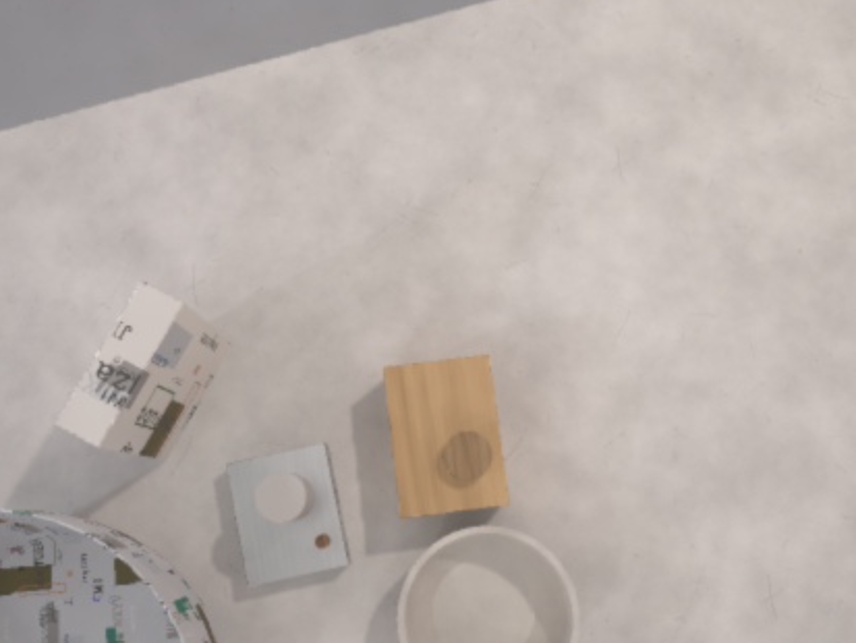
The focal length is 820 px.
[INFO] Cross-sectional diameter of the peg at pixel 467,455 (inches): 1
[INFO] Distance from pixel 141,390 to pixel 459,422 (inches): 7
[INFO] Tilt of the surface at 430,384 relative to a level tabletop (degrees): 0
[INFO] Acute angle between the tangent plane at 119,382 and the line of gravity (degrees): 89
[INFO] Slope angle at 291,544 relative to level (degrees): 0
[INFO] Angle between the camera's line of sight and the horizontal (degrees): 77
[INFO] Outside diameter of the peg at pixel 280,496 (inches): 1
